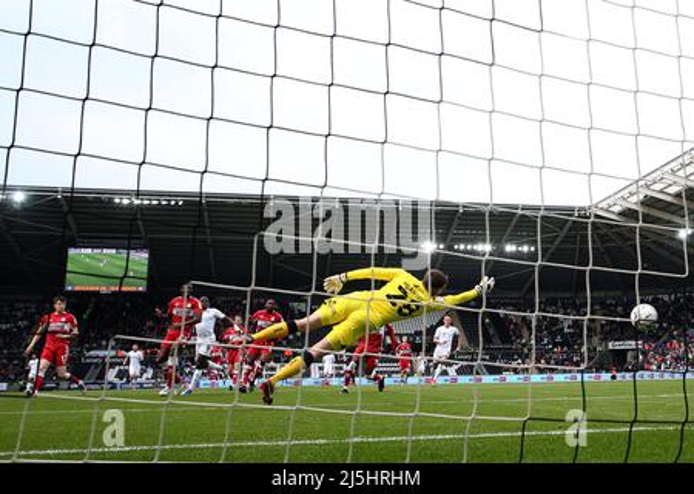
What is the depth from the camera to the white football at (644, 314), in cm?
742.6
